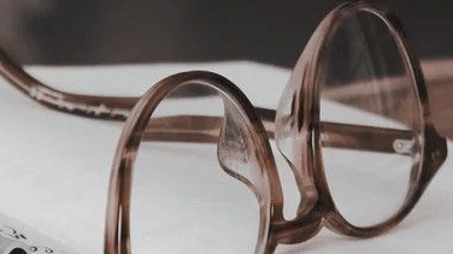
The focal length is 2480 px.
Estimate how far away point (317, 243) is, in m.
0.455
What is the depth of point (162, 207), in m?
0.468
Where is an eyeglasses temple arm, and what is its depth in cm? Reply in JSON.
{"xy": [86, 101], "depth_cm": 56.4}
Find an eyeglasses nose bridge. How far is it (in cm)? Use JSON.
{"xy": [296, 228], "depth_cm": 44.7}
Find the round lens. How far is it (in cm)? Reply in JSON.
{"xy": [195, 202], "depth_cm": 46.9}
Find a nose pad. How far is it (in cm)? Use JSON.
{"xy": [240, 152], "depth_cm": 44.7}
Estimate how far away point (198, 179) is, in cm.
48.5
